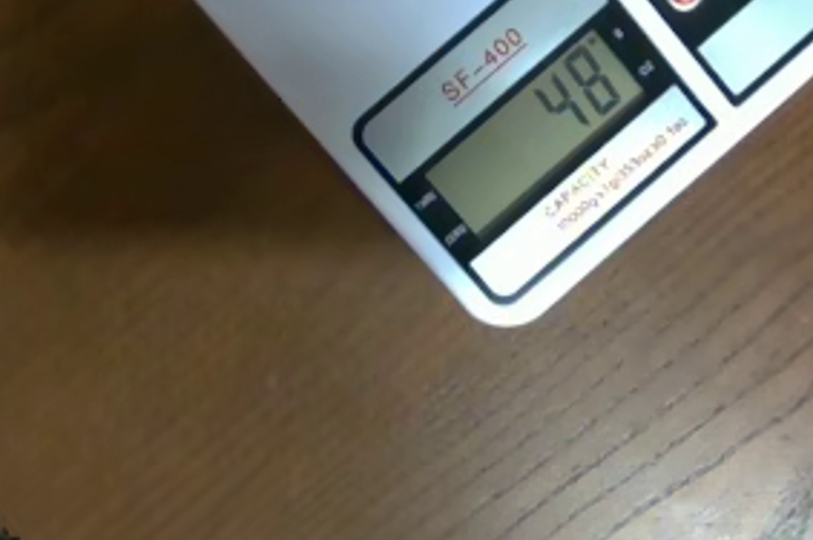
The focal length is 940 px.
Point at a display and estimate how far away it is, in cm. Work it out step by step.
Pixel: (584, 90)
Endpoints: (450, 203), (619, 60)
Size in pixels = sqrt((619 - 450)**2 + (203 - 60)**2) = 221 px
Actual size ~ 5.1 cm
Depth = focal length * actual size / size in pixels = 940 * 5.1 / 221 = 21.7 cm
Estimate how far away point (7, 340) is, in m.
0.23
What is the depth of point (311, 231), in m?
0.23
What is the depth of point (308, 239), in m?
0.23
